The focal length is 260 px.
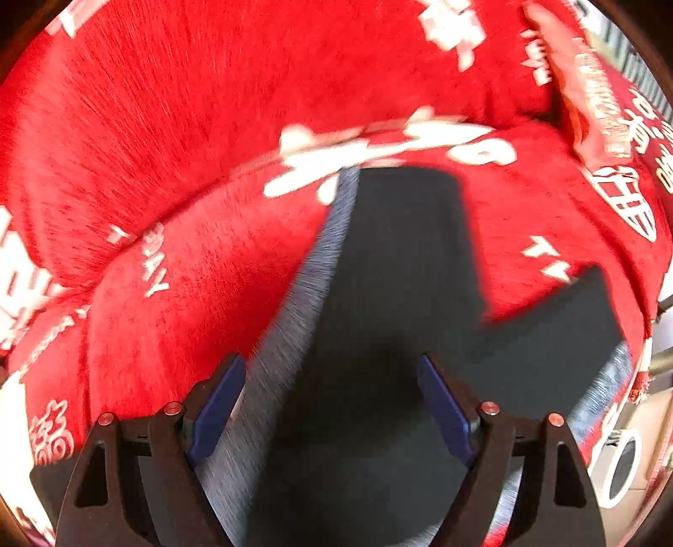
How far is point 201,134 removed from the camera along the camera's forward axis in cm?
20.0

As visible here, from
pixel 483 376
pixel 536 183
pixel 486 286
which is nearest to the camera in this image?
pixel 483 376

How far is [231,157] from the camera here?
0.238 meters

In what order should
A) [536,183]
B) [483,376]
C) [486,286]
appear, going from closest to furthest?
1. [483,376]
2. [486,286]
3. [536,183]

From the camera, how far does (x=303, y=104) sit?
0.722 ft

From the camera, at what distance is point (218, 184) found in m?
0.264

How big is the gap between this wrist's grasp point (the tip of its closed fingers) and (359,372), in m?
0.074

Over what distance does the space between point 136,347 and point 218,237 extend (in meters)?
0.166

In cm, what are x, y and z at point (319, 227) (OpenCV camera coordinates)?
(-1.2, -6.4, 27.0)

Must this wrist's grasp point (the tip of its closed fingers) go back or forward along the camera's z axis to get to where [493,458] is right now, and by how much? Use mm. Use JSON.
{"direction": "back", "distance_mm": 78}

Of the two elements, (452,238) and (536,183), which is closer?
(452,238)

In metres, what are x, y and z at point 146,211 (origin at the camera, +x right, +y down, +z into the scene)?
(-0.213, -0.088, 0.235)

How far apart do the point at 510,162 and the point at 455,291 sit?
27.8 cm

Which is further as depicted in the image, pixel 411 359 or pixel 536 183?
pixel 536 183

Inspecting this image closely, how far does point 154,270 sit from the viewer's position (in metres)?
0.278

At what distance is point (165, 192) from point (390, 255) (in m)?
0.251

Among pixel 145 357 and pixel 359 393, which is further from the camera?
pixel 145 357

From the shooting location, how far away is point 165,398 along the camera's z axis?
20.2 cm

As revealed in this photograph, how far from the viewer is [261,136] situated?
9.15 inches

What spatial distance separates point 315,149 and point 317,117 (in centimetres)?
4.5

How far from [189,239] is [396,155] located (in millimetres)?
291

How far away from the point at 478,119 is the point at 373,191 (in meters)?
0.261

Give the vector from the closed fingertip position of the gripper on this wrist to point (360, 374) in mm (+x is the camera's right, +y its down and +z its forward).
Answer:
(22, 31, 63)

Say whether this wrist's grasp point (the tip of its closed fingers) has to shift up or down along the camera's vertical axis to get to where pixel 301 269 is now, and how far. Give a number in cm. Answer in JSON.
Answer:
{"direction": "up", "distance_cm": 5.4}

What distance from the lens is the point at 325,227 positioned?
26.5cm

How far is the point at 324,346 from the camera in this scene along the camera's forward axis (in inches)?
8.13

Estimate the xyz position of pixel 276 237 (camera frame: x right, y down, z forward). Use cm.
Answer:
(-5.7, -5.2, 26.9)
